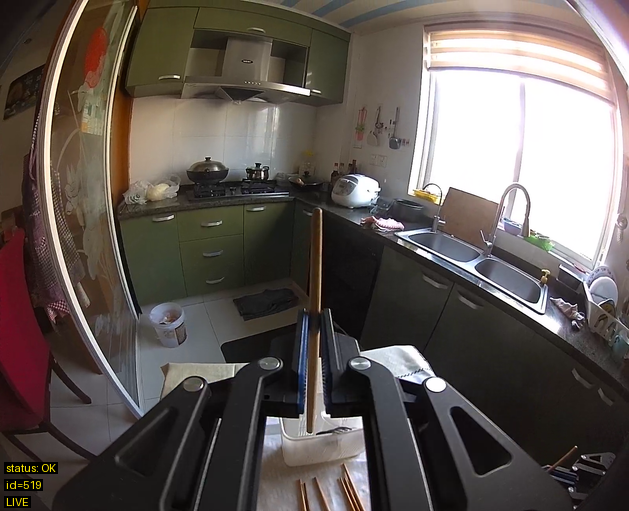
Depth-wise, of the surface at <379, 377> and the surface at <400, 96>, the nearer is the surface at <379, 377>.
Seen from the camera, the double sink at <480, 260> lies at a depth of 0.990 m.
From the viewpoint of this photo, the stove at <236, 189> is 1.743 m away.
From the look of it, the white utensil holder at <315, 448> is 0.240 m from the camera.
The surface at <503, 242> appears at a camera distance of 1.062 m.
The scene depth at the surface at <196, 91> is 1.327 m.
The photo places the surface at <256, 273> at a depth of 1.911 m.
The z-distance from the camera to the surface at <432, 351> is 0.962 m.
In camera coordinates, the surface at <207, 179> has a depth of 1.572 m.
